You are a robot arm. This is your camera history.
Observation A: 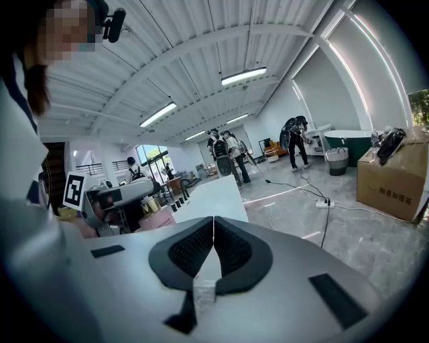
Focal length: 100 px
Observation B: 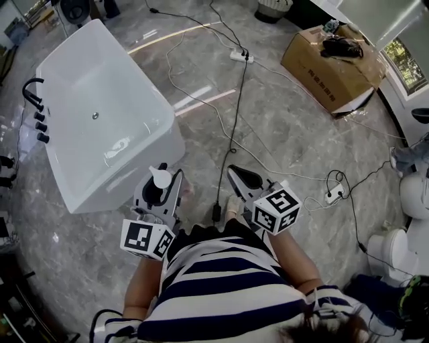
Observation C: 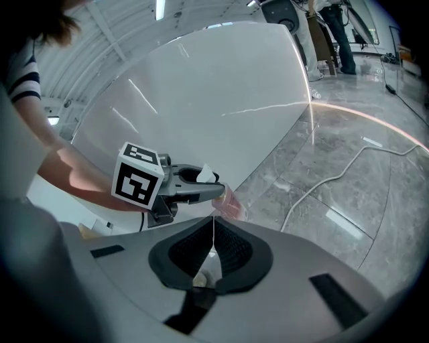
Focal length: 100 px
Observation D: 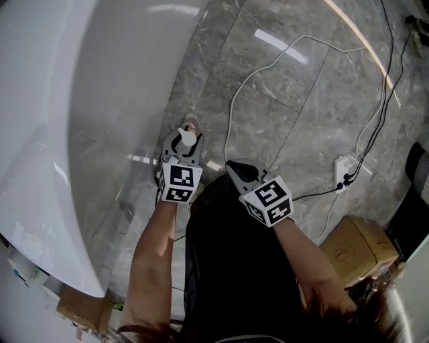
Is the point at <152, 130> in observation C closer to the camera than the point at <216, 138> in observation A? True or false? true
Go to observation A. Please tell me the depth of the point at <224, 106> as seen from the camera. 3.75 m
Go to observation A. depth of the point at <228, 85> 2.47 m
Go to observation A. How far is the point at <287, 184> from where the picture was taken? 1.71 m
